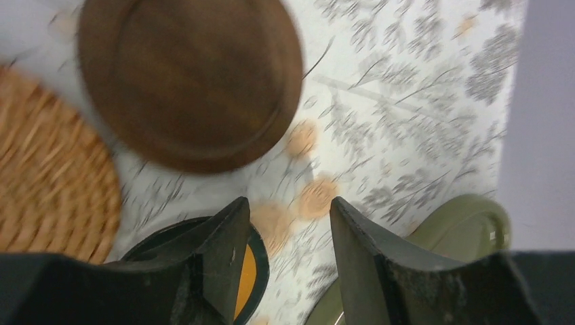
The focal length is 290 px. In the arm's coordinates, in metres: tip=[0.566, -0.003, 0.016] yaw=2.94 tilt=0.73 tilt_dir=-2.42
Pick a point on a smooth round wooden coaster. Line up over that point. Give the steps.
Smooth round wooden coaster: at (192, 66)
Where the gripper would land: (278, 193)
Error right in the picture ≈ -0.039 m
Error up in the picture ≈ 0.067 m
Picture right, in the arm's axes = (cos(yaw), sin(yaw)) = (cos(2.94), sin(2.94)) = (-0.980, 0.200)
Picture up, in the arm's axes = (-sin(yaw), cos(yaw)) = (-0.200, -0.980)
Move = error right * picture right + error up * picture up = -0.039 * (-0.980, 0.200) + 0.067 * (-0.200, -0.980) = (0.025, -0.073) m
Target = tip + move = (0.566, -0.003) + (0.025, -0.073) = (0.591, -0.076) m
Length of the move = sqrt(0.025^2 + (-0.073)^2) = 0.077 m
Lined up already (within 0.02 m)? 0.077 >= 0.02, so no
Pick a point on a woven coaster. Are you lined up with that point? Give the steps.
Woven coaster: at (60, 196)
Where the gripper would land: (278, 193)
Error right in the picture ≈ -0.092 m
Error up in the picture ≈ 0.020 m
Picture right, in the arm's axes = (cos(yaw), sin(yaw)) = (cos(2.94), sin(2.94)) = (-0.980, 0.200)
Picture up, in the arm's axes = (-sin(yaw), cos(yaw)) = (-0.200, -0.980)
Move = error right * picture right + error up * picture up = -0.092 * (-0.980, 0.200) + 0.020 * (-0.200, -0.980) = (0.086, -0.038) m
Target = tip + move = (0.566, -0.003) + (0.086, -0.038) = (0.652, -0.041) m
Length of the move = sqrt(0.086^2 + (-0.038)^2) = 0.094 m
Lined up (within 0.02 m)? 0.094 >= 0.02, so no
